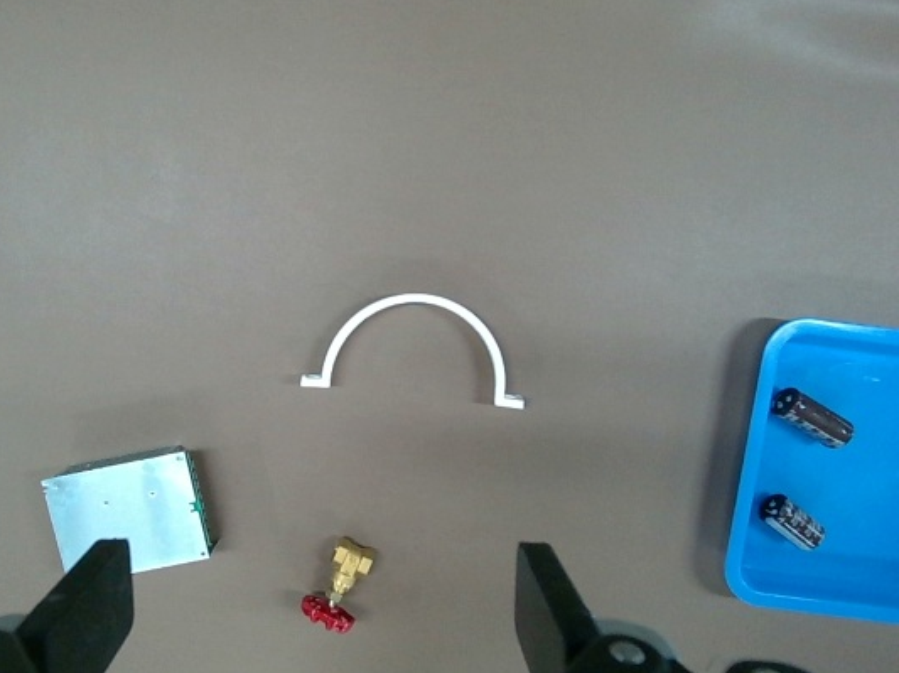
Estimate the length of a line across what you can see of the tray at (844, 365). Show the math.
Actual size ≈ 26.4 cm
Edge pixels: (812, 319), (812, 611)
Apparent size = 611 − 319 = 292 px
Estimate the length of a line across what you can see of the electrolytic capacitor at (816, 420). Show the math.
Actual size ≈ 7.1 cm
Edge pixels: (777, 395), (849, 441)
Apparent size = √((849 − 777)² + (441 − 395)²) = 85 px
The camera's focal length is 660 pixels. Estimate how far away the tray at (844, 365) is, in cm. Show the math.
Distance = focal length × actual size ÷ apparent size = 660 × 26.4 ÷ 292 = 59.7 cm
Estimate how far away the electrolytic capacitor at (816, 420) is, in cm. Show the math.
Distance = focal length × actual size ÷ apparent size = 660 × 7.1 ÷ 85 = 55.1 cm
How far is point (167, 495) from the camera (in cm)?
57.1
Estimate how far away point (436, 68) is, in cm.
57.9
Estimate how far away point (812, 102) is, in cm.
58.3
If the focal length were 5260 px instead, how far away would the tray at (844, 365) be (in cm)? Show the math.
Distance = focal length × actual size ÷ apparent size = 5260 × 26.4 ÷ 292 = 475.6 cm
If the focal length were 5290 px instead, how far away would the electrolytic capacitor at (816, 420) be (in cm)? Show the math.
Distance = focal length × actual size ÷ apparent size = 5290 × 7.1 ÷ 85 = 441.9 cm
